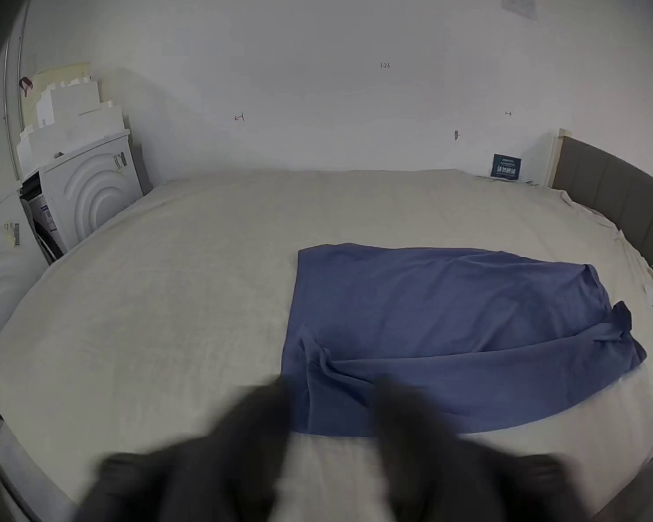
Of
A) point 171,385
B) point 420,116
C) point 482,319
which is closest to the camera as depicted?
point 171,385

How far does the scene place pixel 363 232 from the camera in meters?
0.545

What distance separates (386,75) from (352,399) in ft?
3.696

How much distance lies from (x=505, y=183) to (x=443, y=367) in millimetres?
1013

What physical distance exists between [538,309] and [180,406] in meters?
0.552

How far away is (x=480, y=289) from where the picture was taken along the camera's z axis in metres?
0.376

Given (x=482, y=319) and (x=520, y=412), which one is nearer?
(x=520, y=412)

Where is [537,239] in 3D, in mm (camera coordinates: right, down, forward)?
(558, -62, 504)

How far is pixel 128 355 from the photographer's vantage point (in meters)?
0.288

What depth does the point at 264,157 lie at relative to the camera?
42.75 inches

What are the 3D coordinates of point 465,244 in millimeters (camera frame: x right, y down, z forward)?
(305, -38, 496)

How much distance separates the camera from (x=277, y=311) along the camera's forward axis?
36.6 cm

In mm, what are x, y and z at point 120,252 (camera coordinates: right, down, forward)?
(-561, -28, 529)

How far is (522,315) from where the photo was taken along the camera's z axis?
32.1 centimetres

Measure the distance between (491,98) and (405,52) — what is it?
444 mm

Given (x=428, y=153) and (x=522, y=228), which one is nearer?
(x=522, y=228)

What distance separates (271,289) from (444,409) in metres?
0.309

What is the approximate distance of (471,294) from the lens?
370 millimetres

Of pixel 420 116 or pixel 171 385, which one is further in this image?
pixel 420 116

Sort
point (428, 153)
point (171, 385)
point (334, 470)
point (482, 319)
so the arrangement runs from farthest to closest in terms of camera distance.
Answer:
1. point (428, 153)
2. point (482, 319)
3. point (171, 385)
4. point (334, 470)

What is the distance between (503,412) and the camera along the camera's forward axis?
0.211 metres

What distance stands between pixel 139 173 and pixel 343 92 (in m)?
1.196

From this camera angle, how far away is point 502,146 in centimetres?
93.5
